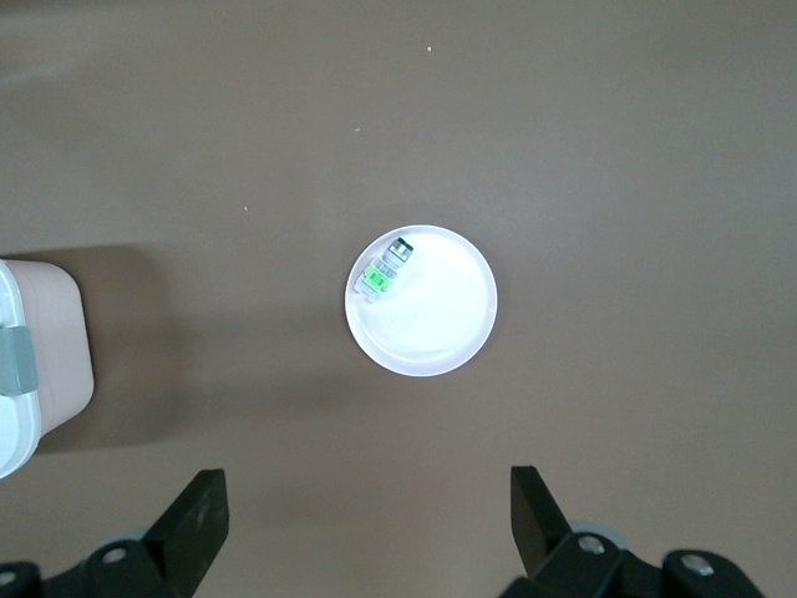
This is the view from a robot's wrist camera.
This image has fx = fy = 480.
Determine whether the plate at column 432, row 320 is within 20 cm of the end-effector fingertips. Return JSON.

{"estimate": false}

